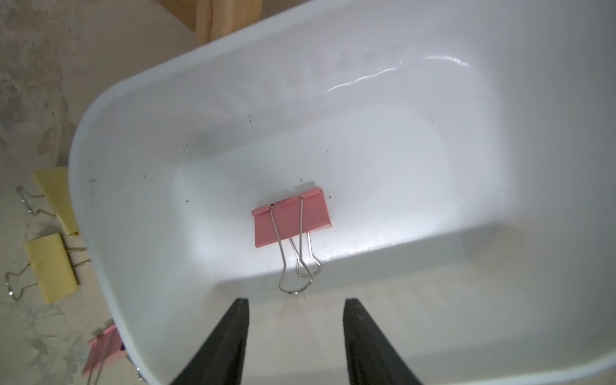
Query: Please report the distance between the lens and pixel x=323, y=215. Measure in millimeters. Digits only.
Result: 142
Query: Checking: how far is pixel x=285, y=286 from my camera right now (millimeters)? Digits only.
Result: 161
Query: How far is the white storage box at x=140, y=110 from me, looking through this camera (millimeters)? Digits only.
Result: 100
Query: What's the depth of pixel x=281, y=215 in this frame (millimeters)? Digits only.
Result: 145
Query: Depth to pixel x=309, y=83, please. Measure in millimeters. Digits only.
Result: 135
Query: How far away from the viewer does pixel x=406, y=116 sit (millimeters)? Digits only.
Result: 135
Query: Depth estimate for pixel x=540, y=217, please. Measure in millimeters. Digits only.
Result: 128
